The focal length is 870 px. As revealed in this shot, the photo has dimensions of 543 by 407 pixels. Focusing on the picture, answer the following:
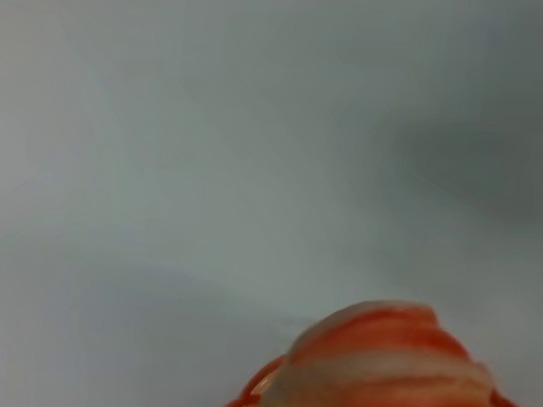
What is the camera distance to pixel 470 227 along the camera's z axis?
0.421 m

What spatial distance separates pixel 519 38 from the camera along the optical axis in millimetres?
522

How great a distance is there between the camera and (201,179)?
1.380 ft

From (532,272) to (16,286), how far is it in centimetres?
23.1

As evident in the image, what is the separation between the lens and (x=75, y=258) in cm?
38.1

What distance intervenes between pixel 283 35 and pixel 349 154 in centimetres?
9.5

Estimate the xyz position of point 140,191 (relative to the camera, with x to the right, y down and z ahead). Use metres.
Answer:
(-0.062, -0.006, 0.410)

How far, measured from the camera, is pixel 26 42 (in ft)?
1.535

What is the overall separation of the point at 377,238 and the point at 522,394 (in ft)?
0.307

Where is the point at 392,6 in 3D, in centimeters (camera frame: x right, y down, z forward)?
(7.1, -11.5, 52.7)

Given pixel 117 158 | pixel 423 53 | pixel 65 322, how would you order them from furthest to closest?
pixel 423 53, pixel 117 158, pixel 65 322

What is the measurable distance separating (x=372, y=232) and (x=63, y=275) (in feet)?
0.470

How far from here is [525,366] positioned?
1.226 ft

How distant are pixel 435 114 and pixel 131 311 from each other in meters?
0.201

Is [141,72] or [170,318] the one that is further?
[141,72]

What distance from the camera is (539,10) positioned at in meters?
0.541

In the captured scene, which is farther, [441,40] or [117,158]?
[441,40]

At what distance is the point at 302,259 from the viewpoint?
15.60 inches

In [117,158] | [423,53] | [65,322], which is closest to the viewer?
[65,322]

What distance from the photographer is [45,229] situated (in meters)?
0.389

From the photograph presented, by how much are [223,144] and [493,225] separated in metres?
0.136

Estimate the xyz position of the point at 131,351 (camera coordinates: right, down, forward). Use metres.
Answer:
(-0.057, 0.061, 0.355)
